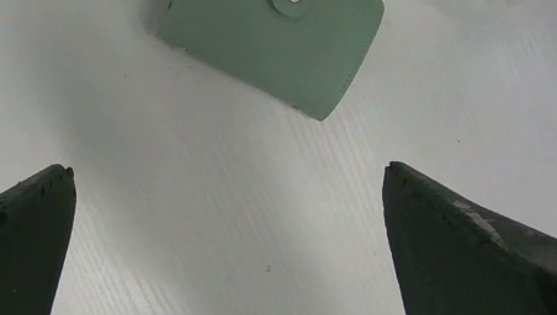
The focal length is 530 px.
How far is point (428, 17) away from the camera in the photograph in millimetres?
320

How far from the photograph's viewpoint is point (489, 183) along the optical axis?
13.61 inches

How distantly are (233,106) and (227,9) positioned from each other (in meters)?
0.056

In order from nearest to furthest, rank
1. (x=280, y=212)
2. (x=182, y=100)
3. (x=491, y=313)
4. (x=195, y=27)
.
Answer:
(x=491, y=313)
(x=195, y=27)
(x=182, y=100)
(x=280, y=212)

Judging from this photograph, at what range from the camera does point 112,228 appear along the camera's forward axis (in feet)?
0.938

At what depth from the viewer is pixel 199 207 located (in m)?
0.297

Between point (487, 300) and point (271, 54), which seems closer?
point (487, 300)

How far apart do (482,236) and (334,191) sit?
0.222 meters

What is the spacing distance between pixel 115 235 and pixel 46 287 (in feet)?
0.544

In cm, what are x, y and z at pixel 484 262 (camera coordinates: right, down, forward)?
(3.4, 1.7, 9.4)

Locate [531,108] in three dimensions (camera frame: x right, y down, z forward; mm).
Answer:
(158, -31, 348)

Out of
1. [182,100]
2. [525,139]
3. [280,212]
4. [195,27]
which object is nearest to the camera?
[195,27]

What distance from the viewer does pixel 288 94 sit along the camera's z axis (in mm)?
287

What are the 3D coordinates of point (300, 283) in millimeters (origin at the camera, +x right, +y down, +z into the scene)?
(11, 73, 320)

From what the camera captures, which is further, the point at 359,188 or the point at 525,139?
the point at 525,139

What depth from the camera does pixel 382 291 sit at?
0.335 meters

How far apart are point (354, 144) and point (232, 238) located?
0.292 feet

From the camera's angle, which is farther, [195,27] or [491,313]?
[195,27]

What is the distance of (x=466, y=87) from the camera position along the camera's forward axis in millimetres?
333

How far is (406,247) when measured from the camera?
5.27 inches

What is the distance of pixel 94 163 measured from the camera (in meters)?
0.278

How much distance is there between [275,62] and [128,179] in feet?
0.331

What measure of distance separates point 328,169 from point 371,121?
0.126 ft
